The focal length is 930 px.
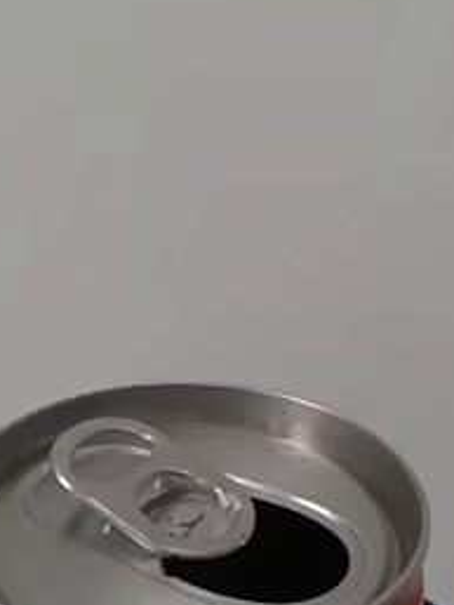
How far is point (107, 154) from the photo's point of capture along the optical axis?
1.231ft

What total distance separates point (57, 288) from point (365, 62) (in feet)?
0.530

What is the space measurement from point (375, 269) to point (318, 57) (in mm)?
78

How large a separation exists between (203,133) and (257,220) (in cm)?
4.0

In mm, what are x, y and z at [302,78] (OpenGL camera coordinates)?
(27, 81, -335)

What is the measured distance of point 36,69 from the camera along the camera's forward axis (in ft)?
1.271

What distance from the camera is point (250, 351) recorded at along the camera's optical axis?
1.196ft

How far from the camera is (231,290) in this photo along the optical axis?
36.1 centimetres

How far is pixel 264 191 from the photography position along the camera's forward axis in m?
0.347

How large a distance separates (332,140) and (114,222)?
0.325 ft

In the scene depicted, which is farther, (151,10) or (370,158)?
(151,10)

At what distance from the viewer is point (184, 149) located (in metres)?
0.359

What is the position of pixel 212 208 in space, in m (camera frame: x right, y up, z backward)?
(-0.006, 0.036, -0.357)

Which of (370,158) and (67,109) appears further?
(67,109)

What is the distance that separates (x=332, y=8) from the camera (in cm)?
32.7

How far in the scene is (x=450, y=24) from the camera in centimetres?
31.0

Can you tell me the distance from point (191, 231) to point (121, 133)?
5.0 centimetres

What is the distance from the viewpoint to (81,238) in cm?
38.7

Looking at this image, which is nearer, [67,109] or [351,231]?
[351,231]

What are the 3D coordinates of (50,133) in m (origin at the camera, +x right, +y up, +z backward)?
(-0.075, 0.072, -0.387)
